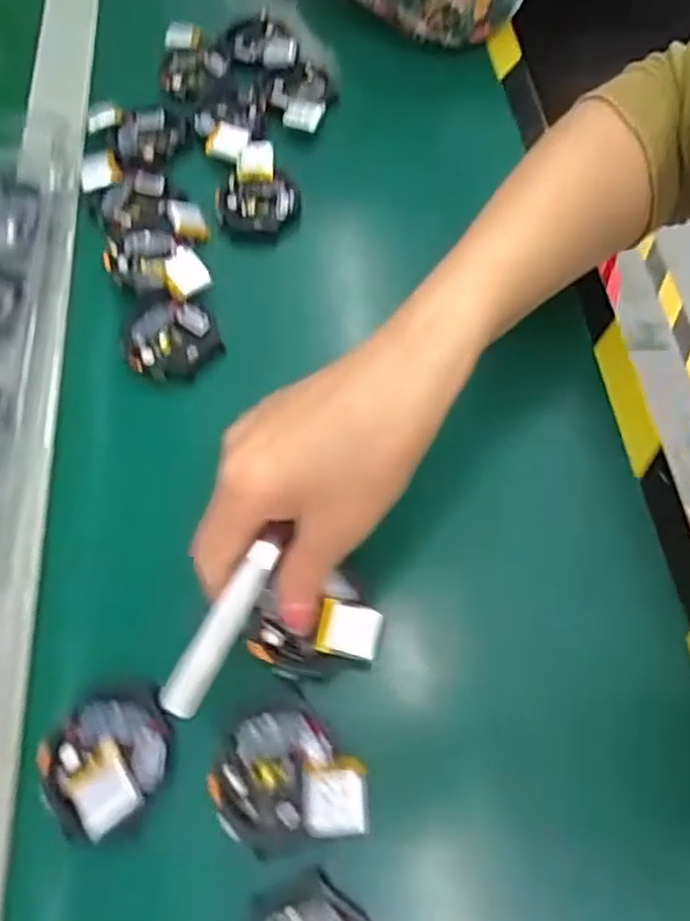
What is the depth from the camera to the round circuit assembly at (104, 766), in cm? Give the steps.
Edge pixels: (103, 692), (103, 841)
True size across the line of sight ≈ 5.8 cm
Apparent size = 841 - 692 = 149 px
Focal length ≈ 700 px
Depth = focal length × true size / apparent size = 700 × 5.8 / 149 = 27.2 cm
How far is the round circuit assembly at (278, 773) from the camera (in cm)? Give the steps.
Edge pixels: (206, 781), (367, 781)
True size across the line of sight ≈ 6.2 cm
Apparent size = 367 - 206 = 161 px
Depth = focal length × true size / apparent size = 700 × 6.2 / 161 = 27.0 cm
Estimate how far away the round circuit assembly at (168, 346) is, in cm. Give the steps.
Edge pixels: (123, 342), (223, 342)
True size across the line of sight ≈ 5.4 cm
Apparent size = 223 - 123 = 100 px
Depth = focal length × true size / apparent size = 700 × 5.4 / 100 = 37.8 cm
